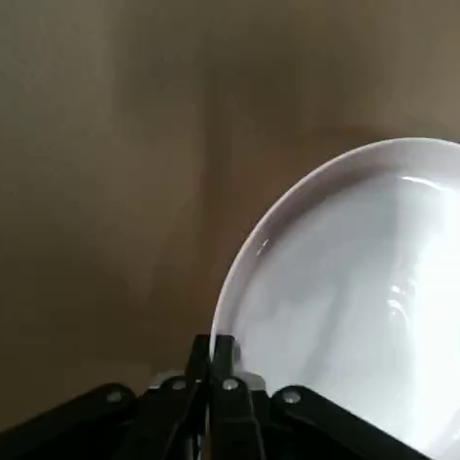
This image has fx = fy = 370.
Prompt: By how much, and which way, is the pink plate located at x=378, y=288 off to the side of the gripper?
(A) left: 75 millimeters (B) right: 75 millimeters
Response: (B) right: 75 millimeters

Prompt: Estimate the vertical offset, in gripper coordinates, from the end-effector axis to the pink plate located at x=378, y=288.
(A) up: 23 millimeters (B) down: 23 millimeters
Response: (A) up: 23 millimeters

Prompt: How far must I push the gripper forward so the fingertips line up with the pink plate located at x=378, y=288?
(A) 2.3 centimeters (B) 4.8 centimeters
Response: (A) 2.3 centimeters

